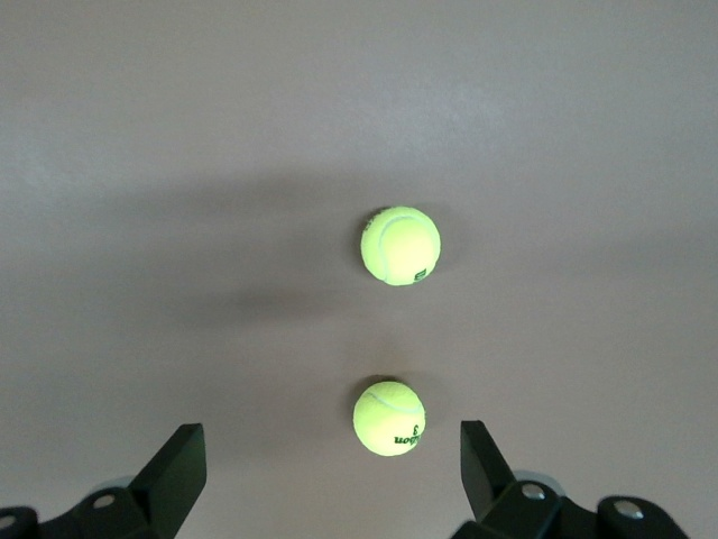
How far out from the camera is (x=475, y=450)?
128 mm

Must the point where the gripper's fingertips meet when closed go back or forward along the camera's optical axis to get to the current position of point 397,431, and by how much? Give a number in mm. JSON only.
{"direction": "forward", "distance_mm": 224}

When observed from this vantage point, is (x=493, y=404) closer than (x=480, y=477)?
No

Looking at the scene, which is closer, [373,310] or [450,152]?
[450,152]

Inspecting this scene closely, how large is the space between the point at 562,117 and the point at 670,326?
0.239 metres

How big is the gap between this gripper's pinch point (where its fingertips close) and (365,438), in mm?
256

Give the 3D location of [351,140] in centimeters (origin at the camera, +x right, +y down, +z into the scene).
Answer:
(-0.9, -11.4, 38.0)

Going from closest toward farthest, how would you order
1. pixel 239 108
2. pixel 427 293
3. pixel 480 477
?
1. pixel 480 477
2. pixel 239 108
3. pixel 427 293

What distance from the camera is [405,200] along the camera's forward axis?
1.295 ft

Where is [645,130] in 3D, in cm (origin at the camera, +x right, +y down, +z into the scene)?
(25.3, -12.5, 38.3)

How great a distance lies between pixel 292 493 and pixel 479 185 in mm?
378

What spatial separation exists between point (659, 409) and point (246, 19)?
0.551 metres

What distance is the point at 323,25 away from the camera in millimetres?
355

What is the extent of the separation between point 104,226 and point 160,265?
60 millimetres

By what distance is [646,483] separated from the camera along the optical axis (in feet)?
1.577

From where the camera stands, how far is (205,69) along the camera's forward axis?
362 millimetres

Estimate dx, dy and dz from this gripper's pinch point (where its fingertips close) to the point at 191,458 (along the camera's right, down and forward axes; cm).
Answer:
(-4.4, 0.0, -2.6)

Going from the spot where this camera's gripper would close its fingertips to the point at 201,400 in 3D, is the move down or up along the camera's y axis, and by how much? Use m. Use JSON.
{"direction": "down", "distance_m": 0.072}

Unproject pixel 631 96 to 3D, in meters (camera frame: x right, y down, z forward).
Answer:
(0.235, -0.153, 0.375)

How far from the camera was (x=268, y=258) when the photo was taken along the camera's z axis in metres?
0.406

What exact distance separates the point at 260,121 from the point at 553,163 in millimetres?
262

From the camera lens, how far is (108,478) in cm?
46.3

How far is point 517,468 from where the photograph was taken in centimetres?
47.2

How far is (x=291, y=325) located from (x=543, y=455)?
1.009ft

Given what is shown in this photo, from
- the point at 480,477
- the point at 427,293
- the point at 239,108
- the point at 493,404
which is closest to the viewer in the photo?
the point at 480,477

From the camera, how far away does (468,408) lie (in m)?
0.452

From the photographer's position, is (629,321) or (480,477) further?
(629,321)
